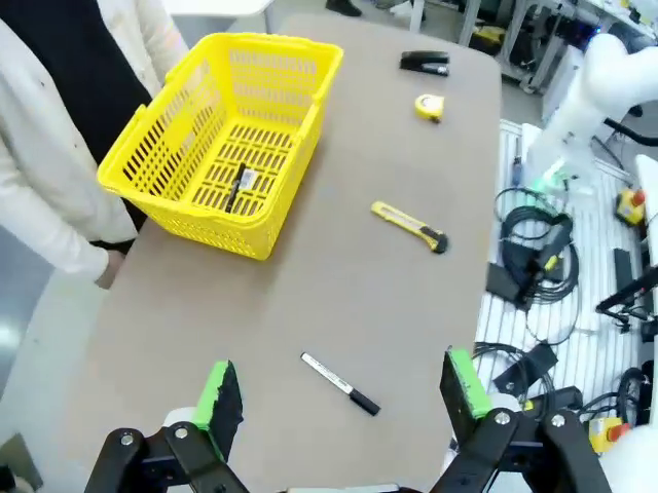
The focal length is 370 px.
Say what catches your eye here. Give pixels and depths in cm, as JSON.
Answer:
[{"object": "table", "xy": [256, 307], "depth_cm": 55.3}, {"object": "white pen", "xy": [339, 382], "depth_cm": 50.3}]

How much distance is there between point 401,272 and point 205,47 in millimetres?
504

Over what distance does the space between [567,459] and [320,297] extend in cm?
49.6

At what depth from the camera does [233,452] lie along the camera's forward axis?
461mm

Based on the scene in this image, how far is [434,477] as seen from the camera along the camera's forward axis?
0.445m

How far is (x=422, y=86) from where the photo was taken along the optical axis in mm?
768

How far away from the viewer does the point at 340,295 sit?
0.564 m

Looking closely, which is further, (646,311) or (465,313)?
(646,311)

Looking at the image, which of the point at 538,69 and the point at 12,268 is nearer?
the point at 12,268

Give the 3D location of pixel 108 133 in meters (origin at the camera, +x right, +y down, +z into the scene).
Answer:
(-0.372, -0.199, 0.536)

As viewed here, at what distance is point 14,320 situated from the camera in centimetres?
139.1

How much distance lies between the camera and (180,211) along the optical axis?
16.00 inches

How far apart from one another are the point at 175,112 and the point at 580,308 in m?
0.902

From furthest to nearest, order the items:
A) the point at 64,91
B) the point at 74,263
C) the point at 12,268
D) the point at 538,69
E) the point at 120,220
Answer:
the point at 538,69 > the point at 12,268 > the point at 120,220 > the point at 74,263 > the point at 64,91

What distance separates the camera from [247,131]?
0.695 m

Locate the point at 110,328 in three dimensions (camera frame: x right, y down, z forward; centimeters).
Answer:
(-35.6, 12.9, 53.2)

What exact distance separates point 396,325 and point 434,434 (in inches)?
6.90

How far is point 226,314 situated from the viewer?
21.56 inches
